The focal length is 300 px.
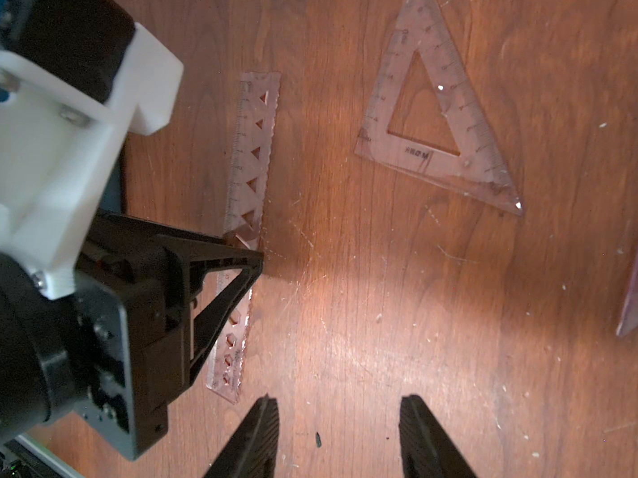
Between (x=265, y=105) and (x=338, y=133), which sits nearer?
(x=338, y=133)

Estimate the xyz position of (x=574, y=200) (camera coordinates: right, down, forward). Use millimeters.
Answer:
(105, -15, 115)

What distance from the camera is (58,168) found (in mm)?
108

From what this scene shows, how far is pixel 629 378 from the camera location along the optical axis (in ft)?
0.359

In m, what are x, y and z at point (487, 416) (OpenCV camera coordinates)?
(0.081, 0.079, 0.136)

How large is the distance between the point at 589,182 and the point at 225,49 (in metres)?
0.210

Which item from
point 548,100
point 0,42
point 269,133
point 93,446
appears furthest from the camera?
point 93,446

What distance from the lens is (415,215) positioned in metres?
0.147

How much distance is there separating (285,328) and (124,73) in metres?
0.139

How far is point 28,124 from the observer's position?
10.2 cm

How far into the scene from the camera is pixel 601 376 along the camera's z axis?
0.114 metres

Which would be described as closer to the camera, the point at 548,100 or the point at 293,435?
the point at 548,100

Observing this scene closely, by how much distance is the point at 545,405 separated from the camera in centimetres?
12.4

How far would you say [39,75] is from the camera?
94 millimetres

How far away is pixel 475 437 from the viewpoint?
0.455 feet

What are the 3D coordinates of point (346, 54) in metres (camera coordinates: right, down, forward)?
(0.015, -0.091, 0.160)

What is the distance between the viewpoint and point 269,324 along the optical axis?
195mm

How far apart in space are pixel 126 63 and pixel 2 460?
51.8 centimetres

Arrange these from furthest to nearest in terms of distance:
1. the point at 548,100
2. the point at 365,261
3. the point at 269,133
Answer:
the point at 269,133 > the point at 365,261 > the point at 548,100

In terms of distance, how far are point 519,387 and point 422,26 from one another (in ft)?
0.535

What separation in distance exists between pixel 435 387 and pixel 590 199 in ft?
0.344

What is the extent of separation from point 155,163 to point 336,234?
15.6cm

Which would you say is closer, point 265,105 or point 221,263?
point 221,263
